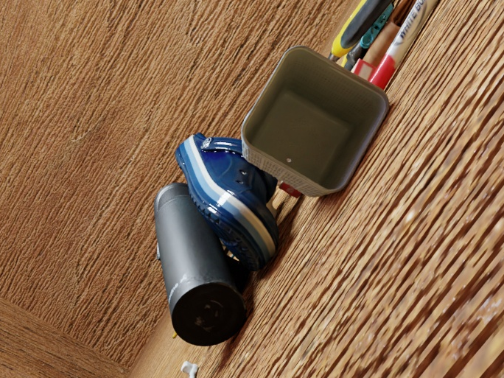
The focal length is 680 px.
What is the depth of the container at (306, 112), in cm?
55.9
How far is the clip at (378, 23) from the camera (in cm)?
75.0
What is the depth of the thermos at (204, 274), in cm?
71.5
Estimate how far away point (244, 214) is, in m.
0.839
